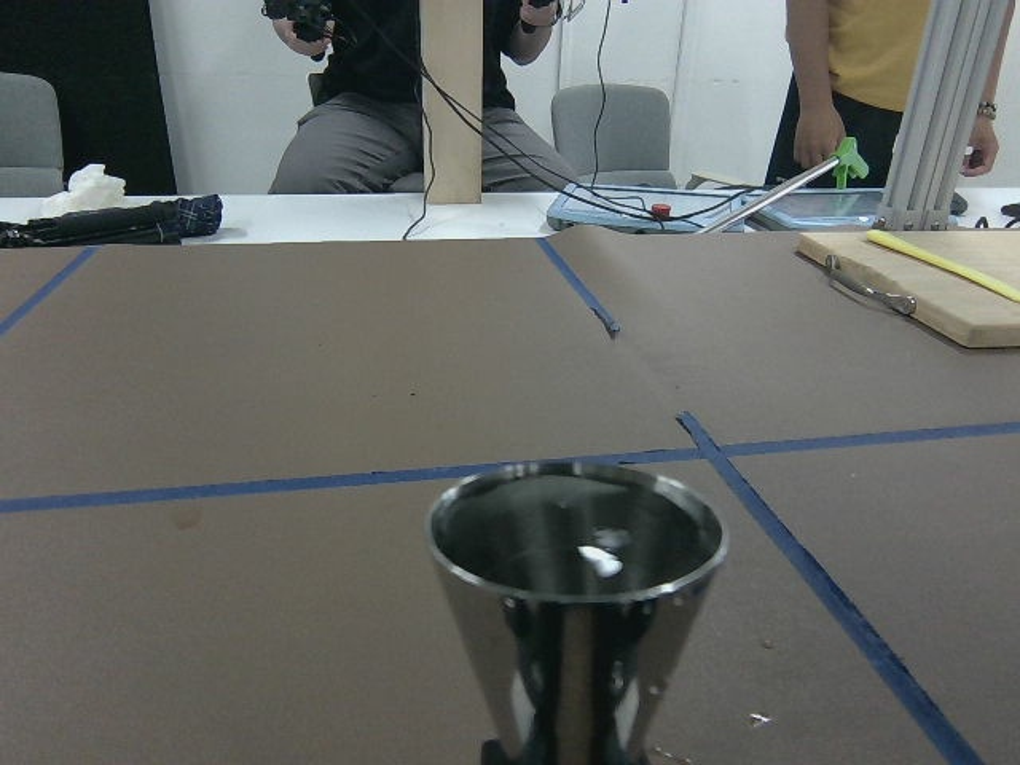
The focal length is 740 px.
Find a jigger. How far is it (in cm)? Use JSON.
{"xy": [576, 566], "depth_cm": 15.1}
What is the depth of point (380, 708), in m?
0.231
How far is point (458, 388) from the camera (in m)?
0.431
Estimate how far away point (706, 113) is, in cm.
264.9
